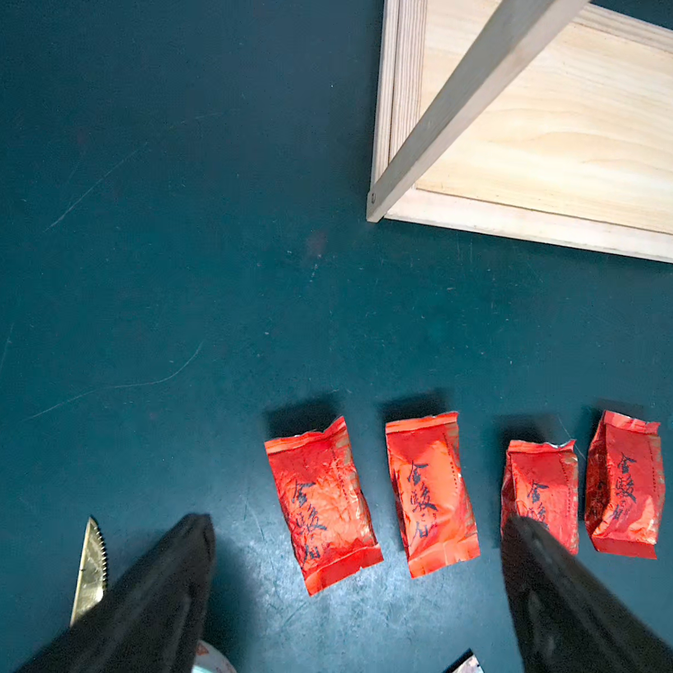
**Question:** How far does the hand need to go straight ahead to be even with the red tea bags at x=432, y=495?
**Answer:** The remaining forward travel before the fingers are even with the red tea bags at x=432, y=495 is 0.121m.

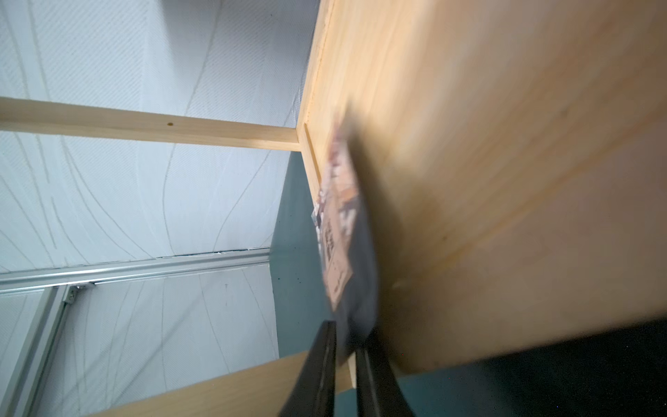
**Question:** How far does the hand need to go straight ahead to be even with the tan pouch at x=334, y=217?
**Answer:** The remaining forward travel before the fingers are even with the tan pouch at x=334, y=217 is 0.036m.

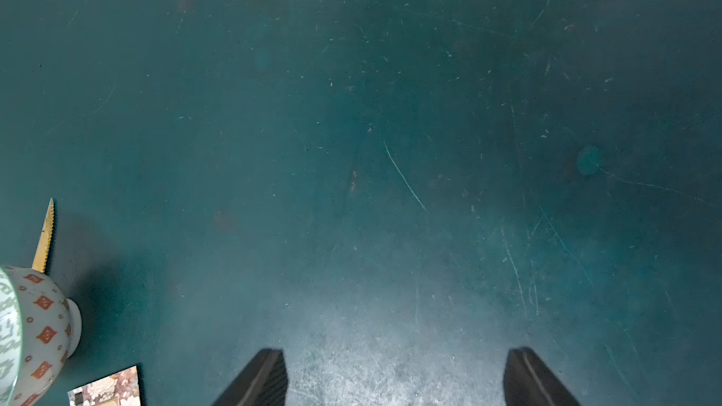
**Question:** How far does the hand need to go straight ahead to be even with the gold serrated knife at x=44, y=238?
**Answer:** The remaining forward travel before the fingers are even with the gold serrated knife at x=44, y=238 is 0.211m.

